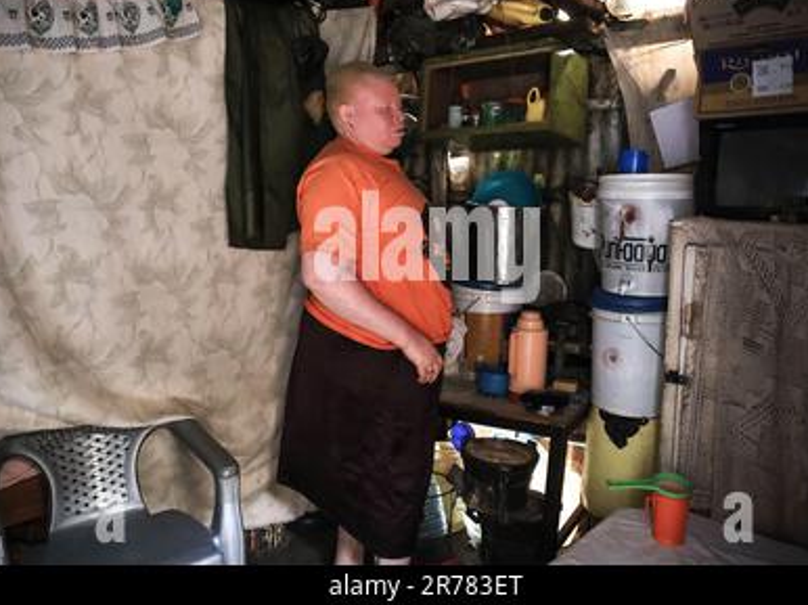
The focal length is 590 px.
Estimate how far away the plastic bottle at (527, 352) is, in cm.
249.8
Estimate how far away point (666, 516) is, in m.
1.665
